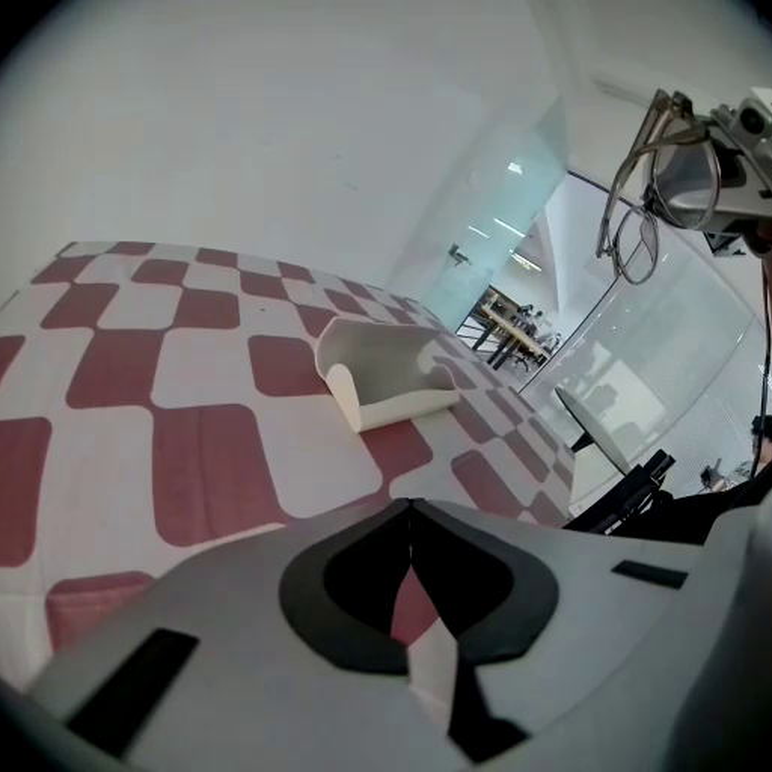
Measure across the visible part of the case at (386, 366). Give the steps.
Physical span: about 10.1 cm
Edge pixels: (374, 322), (401, 421)
Span in the image = sqrt((401 - 374)^2 + (421 - 322)^2) = 103 px
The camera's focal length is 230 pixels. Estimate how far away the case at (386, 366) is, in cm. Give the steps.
Depth = focal length * physical span / span in the image = 230 * 10.1 / 103 = 22.6 cm
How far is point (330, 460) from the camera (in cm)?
14.7
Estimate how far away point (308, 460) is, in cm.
13.8
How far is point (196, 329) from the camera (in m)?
0.158
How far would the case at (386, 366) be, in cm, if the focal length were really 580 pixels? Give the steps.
Depth = focal length * physical span / span in the image = 580 * 10.1 / 103 = 56.9 cm
